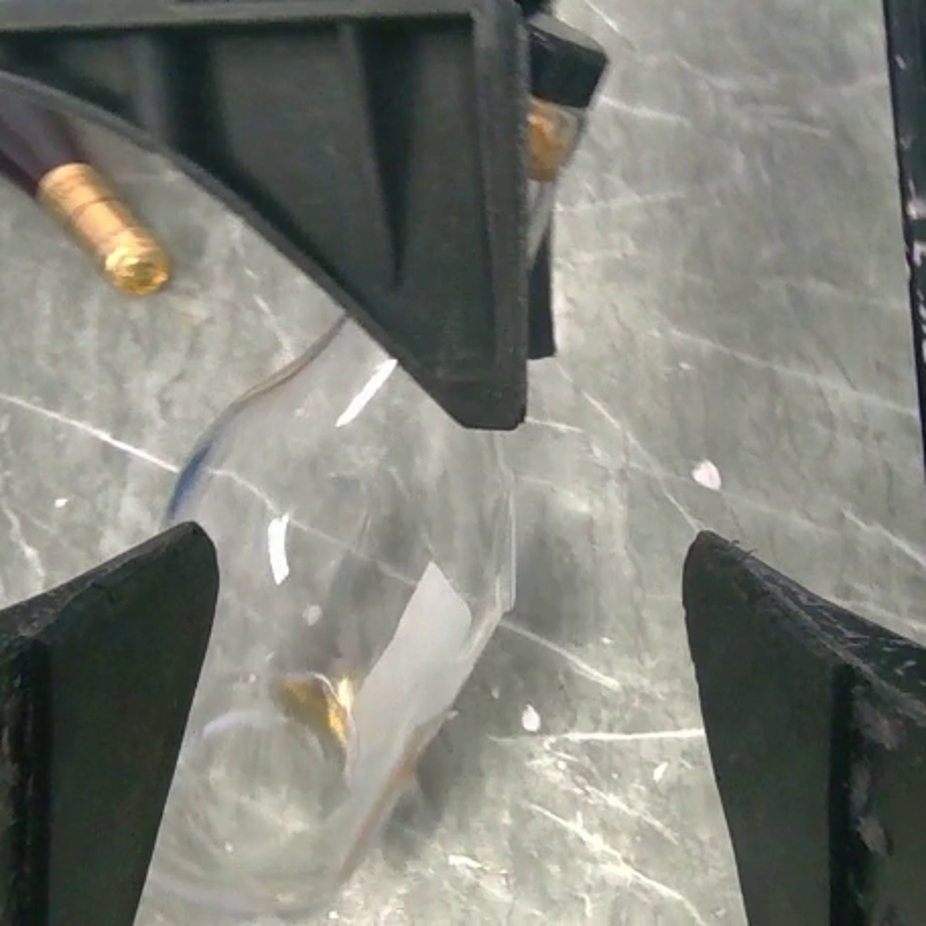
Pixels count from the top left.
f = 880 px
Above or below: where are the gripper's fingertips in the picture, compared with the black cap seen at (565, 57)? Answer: In the picture, the gripper's fingertips are below the black cap seen at (565, 57).
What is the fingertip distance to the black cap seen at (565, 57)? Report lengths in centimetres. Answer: I estimate 9.7cm.
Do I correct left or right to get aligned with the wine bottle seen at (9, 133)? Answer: Left, as far as I can tell.
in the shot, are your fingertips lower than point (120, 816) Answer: No.
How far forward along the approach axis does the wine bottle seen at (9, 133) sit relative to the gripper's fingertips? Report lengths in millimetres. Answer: About 275mm.
